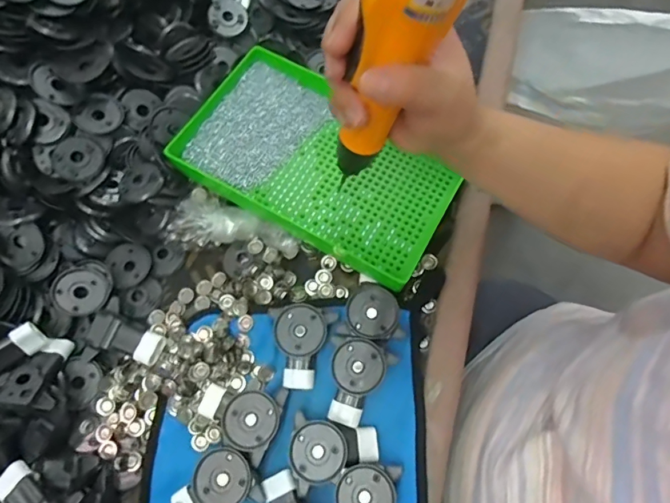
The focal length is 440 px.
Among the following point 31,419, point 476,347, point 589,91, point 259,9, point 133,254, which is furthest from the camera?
point 589,91

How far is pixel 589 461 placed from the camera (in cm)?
25.5

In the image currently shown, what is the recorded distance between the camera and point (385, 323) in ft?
1.171

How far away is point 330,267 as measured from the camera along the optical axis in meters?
0.403

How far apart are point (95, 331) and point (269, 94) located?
0.877 ft

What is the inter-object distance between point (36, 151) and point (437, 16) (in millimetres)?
370

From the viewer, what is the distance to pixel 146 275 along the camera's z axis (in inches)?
16.08

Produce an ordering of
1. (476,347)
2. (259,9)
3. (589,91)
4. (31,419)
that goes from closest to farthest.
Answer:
1. (31,419)
2. (259,9)
3. (476,347)
4. (589,91)

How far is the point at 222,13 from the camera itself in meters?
0.451

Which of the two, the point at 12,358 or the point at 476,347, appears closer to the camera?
the point at 12,358

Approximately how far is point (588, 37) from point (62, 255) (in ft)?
2.470

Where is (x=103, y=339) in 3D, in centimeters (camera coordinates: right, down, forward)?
(-19.5, 7.4, 37.2)

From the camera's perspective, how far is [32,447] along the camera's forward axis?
0.341 meters

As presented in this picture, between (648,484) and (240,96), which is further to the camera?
(240,96)

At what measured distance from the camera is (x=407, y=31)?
0.206 meters

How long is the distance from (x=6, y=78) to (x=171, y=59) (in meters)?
0.139

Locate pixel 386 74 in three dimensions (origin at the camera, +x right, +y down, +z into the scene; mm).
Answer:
(26, -88, 221)

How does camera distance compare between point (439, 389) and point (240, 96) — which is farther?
point (240, 96)

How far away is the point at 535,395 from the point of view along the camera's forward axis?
346 mm

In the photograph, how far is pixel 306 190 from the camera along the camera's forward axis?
1.345ft

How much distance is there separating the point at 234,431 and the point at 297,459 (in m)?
0.052

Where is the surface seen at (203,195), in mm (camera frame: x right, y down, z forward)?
(-122, -52, 413)

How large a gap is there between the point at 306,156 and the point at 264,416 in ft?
0.770
